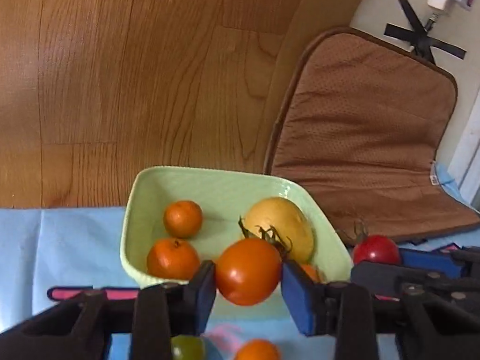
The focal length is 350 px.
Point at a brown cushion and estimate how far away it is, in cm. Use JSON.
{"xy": [366, 111], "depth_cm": 46.8}
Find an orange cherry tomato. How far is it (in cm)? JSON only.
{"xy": [249, 270], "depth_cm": 13.5}
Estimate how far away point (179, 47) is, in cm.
33.5
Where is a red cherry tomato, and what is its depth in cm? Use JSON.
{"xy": [381, 245], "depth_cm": 19.2}
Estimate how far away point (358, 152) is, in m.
0.511
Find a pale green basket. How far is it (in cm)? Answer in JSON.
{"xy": [222, 194], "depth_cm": 36.4}
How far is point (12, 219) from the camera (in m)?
0.280
